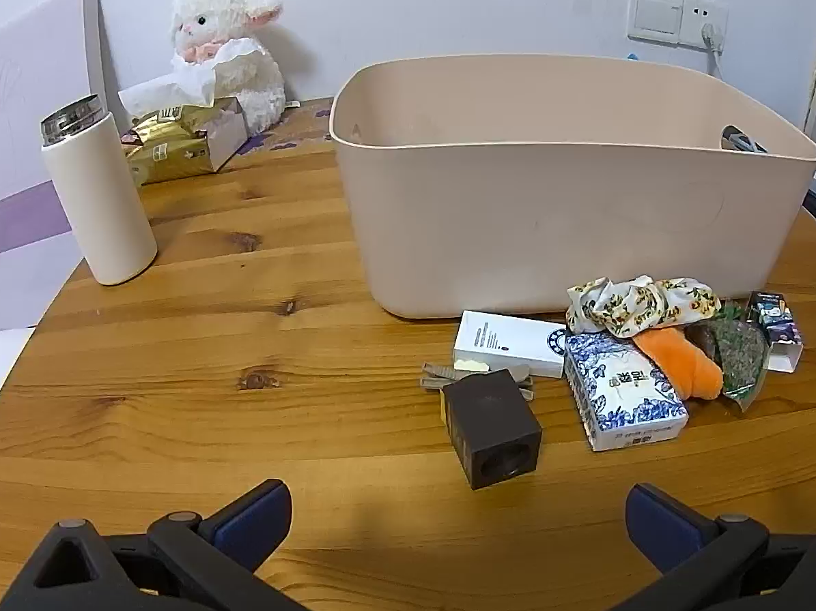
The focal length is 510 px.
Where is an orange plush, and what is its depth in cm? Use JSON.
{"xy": [692, 372], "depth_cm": 23.4}
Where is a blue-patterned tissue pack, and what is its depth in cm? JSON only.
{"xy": [628, 403], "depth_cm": 23.1}
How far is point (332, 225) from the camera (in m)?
0.39
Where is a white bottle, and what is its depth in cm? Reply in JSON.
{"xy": [82, 151], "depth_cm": 26.7}
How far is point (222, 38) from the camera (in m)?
0.48
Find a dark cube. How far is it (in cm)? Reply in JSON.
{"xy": [495, 434], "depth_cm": 21.1}
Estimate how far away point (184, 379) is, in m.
0.28
